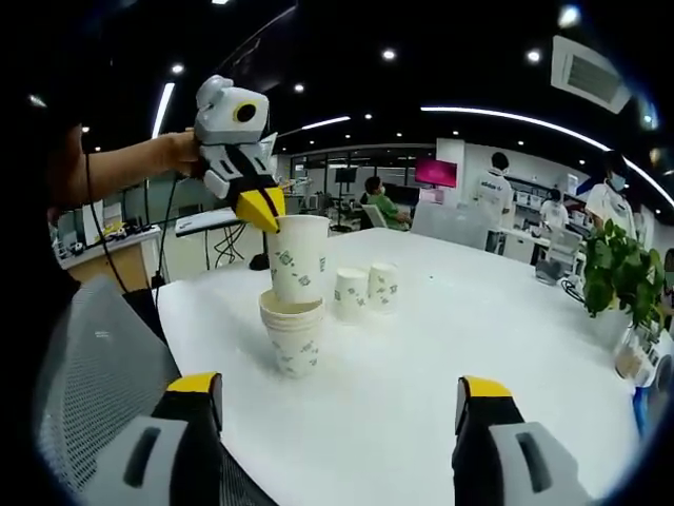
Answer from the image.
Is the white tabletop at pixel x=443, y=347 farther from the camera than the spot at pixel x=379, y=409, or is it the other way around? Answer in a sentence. Of the white tabletop at pixel x=443, y=347 and the spot at pixel x=379, y=409, the more distant from the viewpoint is the white tabletop at pixel x=443, y=347.
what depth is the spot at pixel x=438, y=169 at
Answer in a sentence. In camera coordinates, the spot at pixel x=438, y=169 has a depth of 102.3 in.
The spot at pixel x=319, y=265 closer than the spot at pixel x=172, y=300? yep
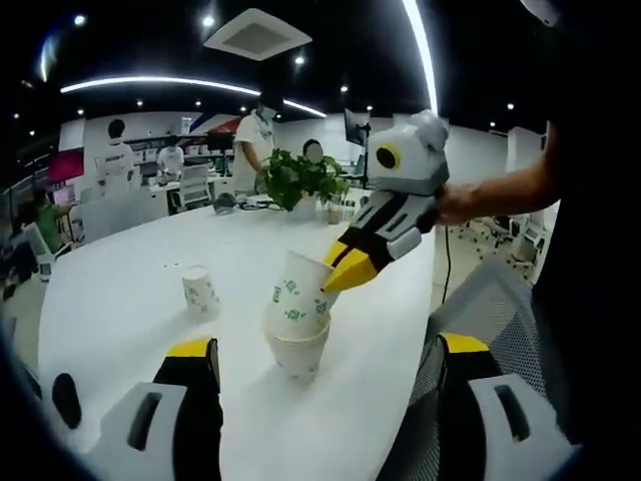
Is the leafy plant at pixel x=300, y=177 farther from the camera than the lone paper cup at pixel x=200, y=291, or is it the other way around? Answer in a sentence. Of the leafy plant at pixel x=300, y=177 and the lone paper cup at pixel x=200, y=291, the more distant from the viewpoint is the leafy plant.
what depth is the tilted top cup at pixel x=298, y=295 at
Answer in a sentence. In camera coordinates, the tilted top cup at pixel x=298, y=295 has a depth of 7.5 in.
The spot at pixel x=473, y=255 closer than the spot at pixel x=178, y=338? nope
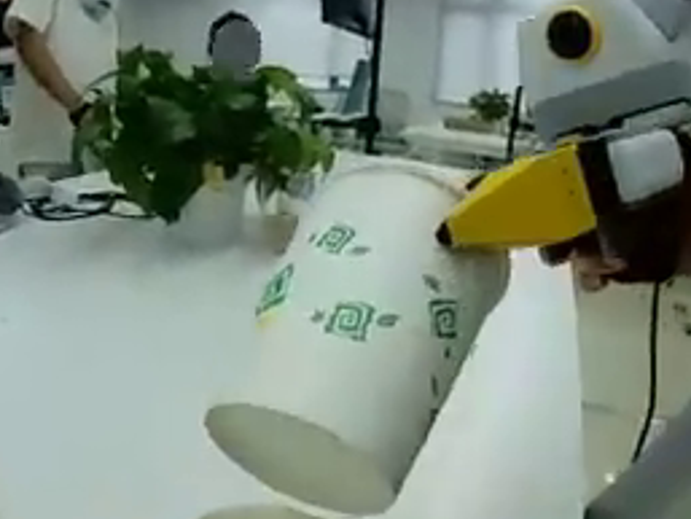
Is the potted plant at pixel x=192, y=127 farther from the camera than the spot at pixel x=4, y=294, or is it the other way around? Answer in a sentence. Of the potted plant at pixel x=192, y=127 and the spot at pixel x=4, y=294, the more distant from the viewpoint is the potted plant at pixel x=192, y=127.
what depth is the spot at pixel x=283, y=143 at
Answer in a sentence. In camera coordinates, the spot at pixel x=283, y=143 has a depth of 32.1 in.
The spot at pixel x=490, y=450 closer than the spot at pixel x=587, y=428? yep
